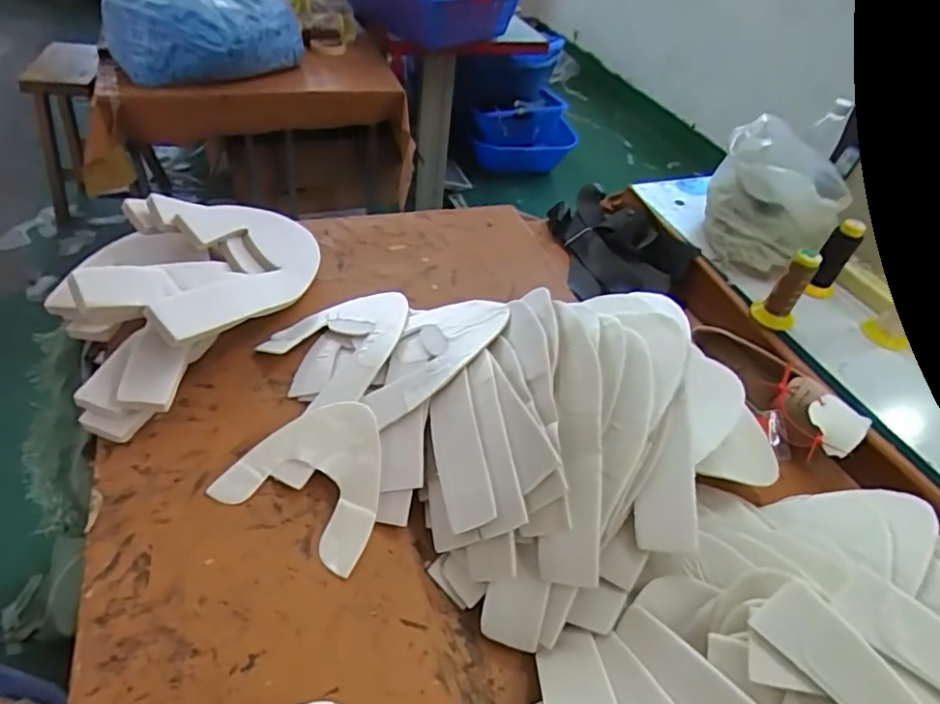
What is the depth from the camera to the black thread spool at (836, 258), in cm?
89.6
